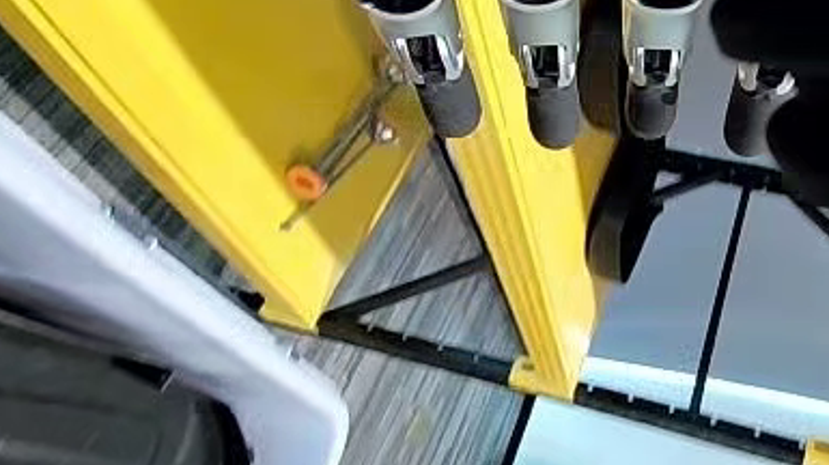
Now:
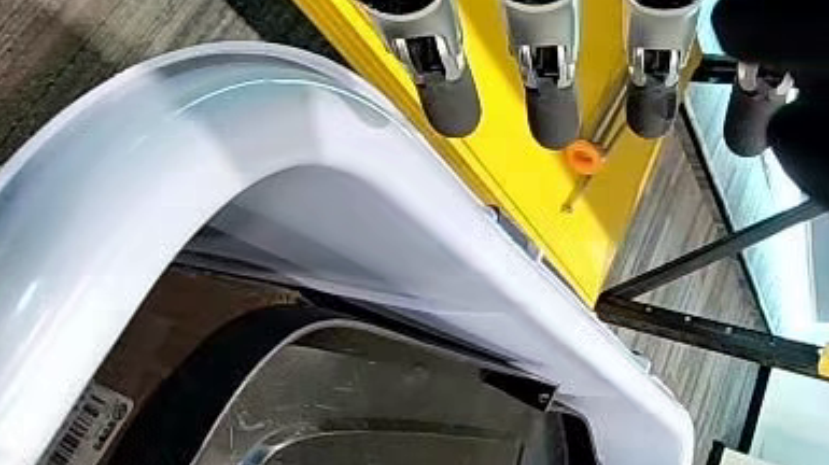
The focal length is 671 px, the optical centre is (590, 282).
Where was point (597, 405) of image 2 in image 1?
[245, 393]
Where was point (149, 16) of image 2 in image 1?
out of view
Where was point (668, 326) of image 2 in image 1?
[386, 347]
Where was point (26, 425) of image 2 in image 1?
out of view
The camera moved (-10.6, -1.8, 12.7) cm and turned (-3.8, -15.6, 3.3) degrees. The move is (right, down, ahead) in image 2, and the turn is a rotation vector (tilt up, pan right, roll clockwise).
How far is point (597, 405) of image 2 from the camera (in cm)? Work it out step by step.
Match in image 1: (245, 393)
Lens distortion: small
Without the rotation = (245, 393) rotated by (3.8, 15.6, -3.3) degrees = (459, 352)
Disparity in x = 459 - 597 = -138 px
Pixels from centre = 459 - 590 = -131 px
Depth = (focal length · move right - pixels from centre · move ahead) / disparity = (671 · (-10.6) - (-131) · 12.7) / (-138) = (-7112.6 - (-1663.7)) / (-138) = -5448.9 / (-138) = 39.5 cm
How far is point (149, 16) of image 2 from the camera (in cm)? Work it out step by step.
Match in image 1: out of view, so can't triangulate
Depth ≈ 56.9 cm
